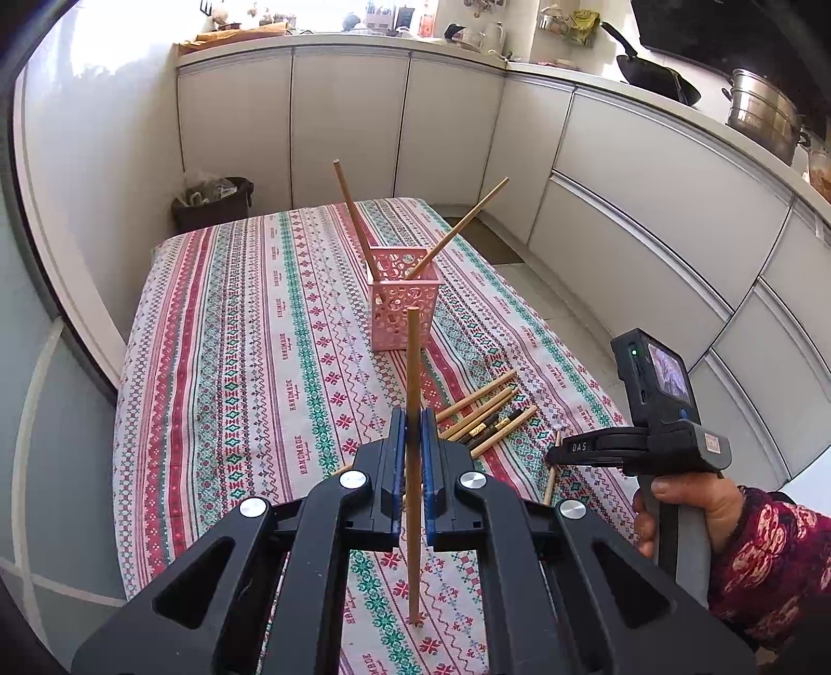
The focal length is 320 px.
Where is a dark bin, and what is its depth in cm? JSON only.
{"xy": [229, 209], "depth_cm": 76.0}
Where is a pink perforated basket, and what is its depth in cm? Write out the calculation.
Location: (390, 296)
Edge pixels: (369, 299), (437, 296)
Size in pixels = √((437 - 369)² + (299 - 296)²) = 68 px
Real size ≈ 7.1 cm
Depth = focal length · real size / size in pixels = 320 · 7.1 / 68 = 33.4 cm
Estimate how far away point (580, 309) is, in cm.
96.0
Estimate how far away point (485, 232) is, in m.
1.345
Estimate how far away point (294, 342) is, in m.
0.373
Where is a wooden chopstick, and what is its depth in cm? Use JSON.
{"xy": [434, 252], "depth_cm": 33.9}
